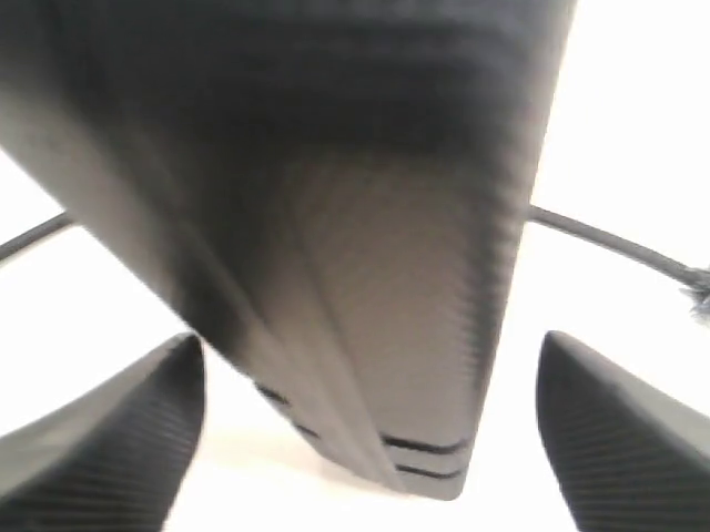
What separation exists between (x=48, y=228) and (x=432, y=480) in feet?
0.710

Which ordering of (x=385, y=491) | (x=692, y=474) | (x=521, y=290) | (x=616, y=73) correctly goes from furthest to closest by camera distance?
(x=616, y=73) → (x=521, y=290) → (x=385, y=491) → (x=692, y=474)

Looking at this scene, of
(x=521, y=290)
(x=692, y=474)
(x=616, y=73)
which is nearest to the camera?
(x=692, y=474)

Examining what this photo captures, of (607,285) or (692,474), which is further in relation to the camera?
(607,285)

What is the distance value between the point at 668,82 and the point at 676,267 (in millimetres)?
128

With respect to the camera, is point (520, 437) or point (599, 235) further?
point (599, 235)

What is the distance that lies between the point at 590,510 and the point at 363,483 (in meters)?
0.137

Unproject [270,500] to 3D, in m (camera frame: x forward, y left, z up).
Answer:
(0.213, 0.032, -0.100)

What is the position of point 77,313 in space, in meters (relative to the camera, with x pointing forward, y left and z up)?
(0.249, 0.125, -0.032)

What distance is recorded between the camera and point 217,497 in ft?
0.697

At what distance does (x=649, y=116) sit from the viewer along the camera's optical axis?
0.312m

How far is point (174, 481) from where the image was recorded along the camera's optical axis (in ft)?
0.336

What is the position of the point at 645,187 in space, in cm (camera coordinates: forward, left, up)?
(28.7, -15.1, 2.9)

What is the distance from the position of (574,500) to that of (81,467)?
0.083 m

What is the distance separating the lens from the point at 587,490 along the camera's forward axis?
0.096 meters

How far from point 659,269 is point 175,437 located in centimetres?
24.2

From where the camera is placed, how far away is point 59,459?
0.221 feet

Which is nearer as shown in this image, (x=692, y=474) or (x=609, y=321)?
(x=692, y=474)

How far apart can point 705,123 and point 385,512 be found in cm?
27.0

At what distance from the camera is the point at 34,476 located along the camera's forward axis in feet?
0.205

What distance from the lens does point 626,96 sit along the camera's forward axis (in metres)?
0.319

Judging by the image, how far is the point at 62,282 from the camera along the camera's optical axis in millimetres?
256

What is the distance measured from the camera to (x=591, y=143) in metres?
0.301
